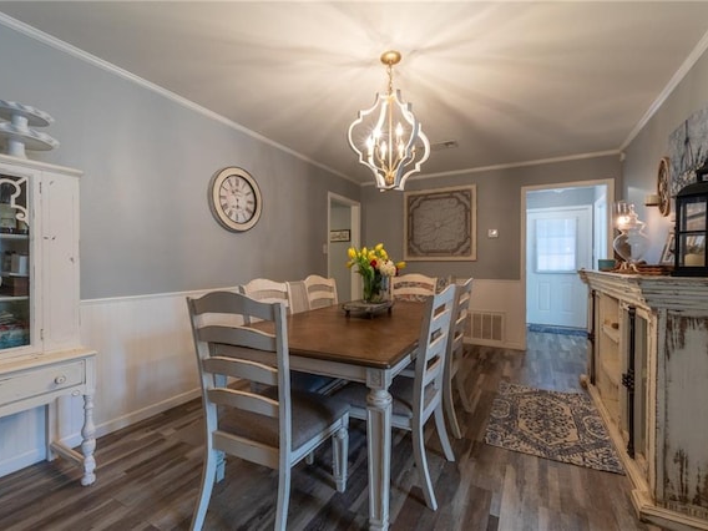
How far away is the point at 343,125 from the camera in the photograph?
9.71 feet

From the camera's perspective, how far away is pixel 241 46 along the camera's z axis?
1872 mm

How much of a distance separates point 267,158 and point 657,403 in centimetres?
333

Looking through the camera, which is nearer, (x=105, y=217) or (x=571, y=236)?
(x=105, y=217)

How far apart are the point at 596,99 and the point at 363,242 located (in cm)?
316

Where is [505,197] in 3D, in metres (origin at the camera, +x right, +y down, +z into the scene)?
(1.92, -0.86, 4.17)

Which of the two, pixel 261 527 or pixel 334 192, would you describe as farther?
pixel 334 192

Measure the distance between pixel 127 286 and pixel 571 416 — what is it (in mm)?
3167

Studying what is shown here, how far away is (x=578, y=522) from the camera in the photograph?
1.38m

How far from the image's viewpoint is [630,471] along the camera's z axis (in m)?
1.66

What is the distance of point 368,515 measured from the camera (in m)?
1.41

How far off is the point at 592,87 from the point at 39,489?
159 inches

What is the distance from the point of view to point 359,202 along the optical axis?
5.01 m

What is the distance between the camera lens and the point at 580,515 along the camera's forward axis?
1.43 meters

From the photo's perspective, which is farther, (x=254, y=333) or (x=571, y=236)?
(x=571, y=236)

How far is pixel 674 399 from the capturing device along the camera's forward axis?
1371 millimetres

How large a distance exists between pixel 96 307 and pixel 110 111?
4.08ft

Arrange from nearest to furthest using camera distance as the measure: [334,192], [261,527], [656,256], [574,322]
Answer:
[261,527], [656,256], [334,192], [574,322]

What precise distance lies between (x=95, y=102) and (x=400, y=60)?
6.22 ft

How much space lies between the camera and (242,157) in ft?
9.88

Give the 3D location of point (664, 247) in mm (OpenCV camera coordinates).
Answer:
(2130, -125, 2266)

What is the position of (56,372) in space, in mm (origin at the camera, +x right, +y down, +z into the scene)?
(-1383, 494, 1498)

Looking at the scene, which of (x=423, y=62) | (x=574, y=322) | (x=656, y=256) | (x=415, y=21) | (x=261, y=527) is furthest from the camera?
(x=574, y=322)
